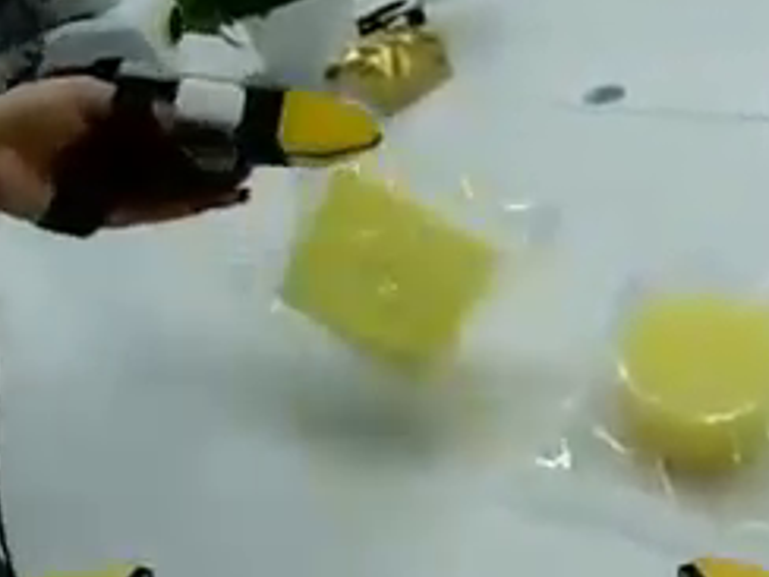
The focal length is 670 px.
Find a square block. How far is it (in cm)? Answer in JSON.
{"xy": [386, 266], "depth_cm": 32.1}
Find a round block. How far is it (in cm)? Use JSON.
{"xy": [704, 376], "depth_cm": 25.6}
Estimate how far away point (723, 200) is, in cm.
40.7
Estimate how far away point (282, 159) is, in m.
0.325
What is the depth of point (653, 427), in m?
0.263
